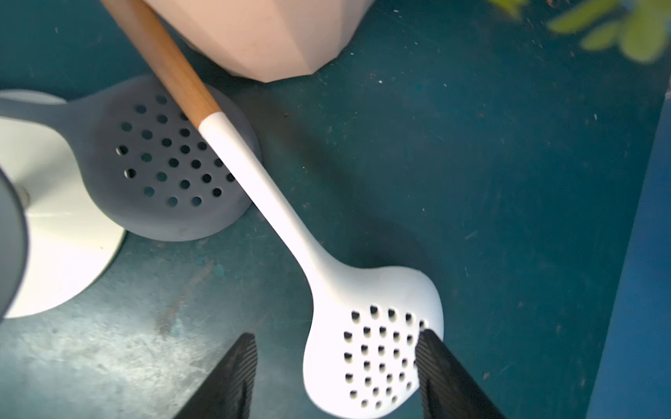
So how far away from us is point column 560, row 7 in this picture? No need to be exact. 24 cm
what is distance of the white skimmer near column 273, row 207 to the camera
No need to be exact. 14 cm
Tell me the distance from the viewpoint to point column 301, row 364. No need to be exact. 20 cm
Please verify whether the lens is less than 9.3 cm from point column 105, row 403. No
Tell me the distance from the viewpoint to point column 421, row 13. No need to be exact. 22 cm
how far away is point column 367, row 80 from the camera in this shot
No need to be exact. 21 cm
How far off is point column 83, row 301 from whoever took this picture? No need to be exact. 18 cm
